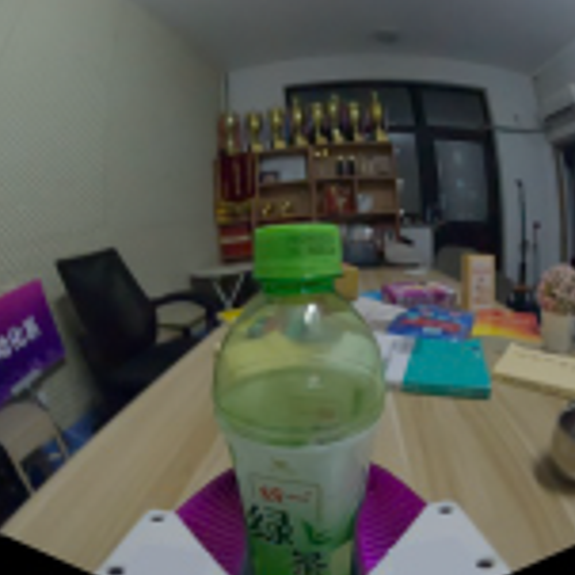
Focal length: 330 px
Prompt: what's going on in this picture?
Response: a green-capped drink bottle is right in front of the camera at a wooden table, in an office-like room with books, a black chair and a shelf of gold trophies.

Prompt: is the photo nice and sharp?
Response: no, it's pretty soft and blurry, and a bit dim too.

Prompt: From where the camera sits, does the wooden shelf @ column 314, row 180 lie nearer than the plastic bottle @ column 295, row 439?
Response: no

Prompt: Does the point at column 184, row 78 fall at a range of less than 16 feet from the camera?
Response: yes

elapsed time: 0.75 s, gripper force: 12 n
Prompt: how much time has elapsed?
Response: 0.75 s

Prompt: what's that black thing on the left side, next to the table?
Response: it's a black office chair with armrests.

